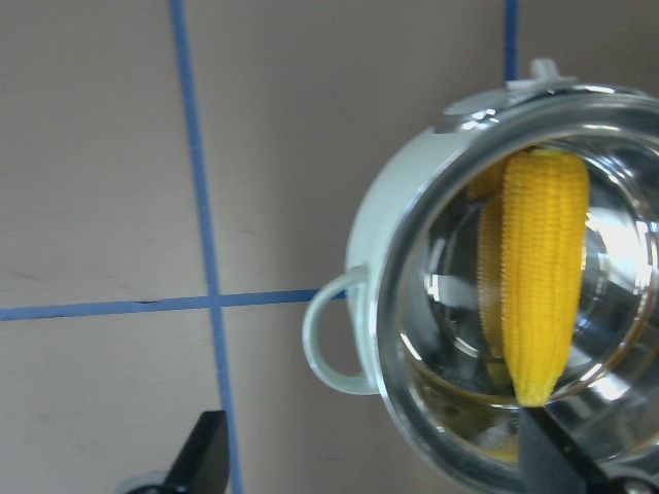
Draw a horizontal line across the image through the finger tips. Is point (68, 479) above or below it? In the image, point (68, 479) is below the finger tips.
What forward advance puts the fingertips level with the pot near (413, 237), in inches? Looks like 3.5 inches.
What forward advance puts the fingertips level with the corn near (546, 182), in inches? Looks like 5.3 inches.
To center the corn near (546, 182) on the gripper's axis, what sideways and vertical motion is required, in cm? Shift 11.6 centimeters right and 8.3 centimeters up.
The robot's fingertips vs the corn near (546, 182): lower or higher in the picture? The robot's fingertips are lower in the picture.
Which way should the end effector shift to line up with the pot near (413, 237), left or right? Looks like right.
